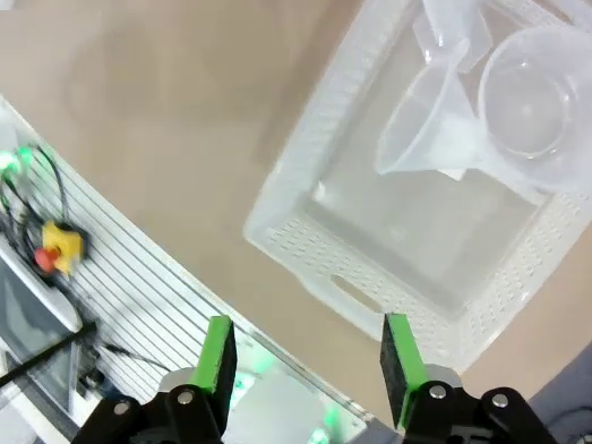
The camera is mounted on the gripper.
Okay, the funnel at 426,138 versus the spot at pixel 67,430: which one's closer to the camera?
The funnel at 426,138, it seems.
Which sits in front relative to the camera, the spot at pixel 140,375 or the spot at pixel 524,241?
The spot at pixel 524,241 is the nearer one.
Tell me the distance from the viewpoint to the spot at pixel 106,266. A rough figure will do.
That's 29 in.
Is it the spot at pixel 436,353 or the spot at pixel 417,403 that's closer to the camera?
Going with the spot at pixel 417,403.
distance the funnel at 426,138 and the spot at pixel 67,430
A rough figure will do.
~46 in
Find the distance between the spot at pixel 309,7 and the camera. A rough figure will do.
About 13 in from the camera.
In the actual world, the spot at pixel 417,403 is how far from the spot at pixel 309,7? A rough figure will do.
Approximately 14 in.
